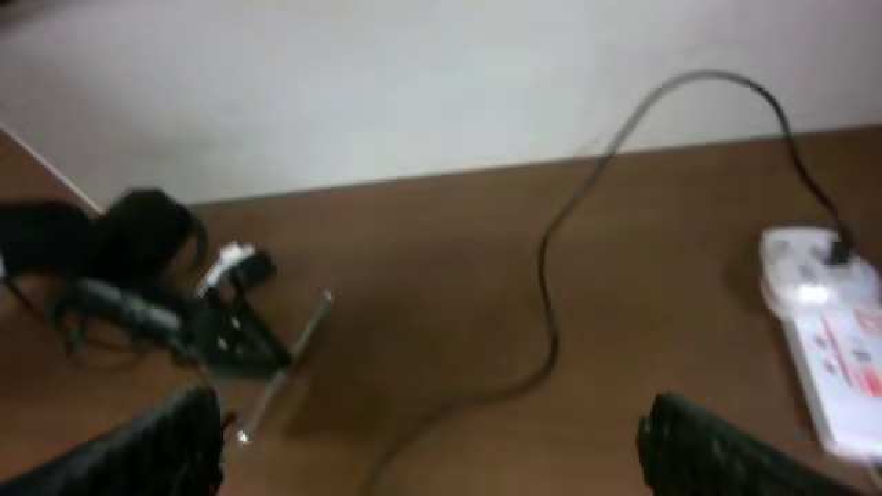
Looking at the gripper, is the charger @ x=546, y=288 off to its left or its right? right
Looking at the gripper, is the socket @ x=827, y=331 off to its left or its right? right
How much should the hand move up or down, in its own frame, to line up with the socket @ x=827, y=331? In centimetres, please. 13.6 cm down
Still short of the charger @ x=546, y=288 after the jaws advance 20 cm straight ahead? yep
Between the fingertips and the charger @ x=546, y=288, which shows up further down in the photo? the fingertips
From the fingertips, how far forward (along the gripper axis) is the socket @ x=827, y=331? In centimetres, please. about 22.2 cm
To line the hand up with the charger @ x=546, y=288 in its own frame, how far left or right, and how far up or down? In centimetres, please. 11.8 cm right; 17.7 cm down
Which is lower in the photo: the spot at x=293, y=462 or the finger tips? the spot at x=293, y=462
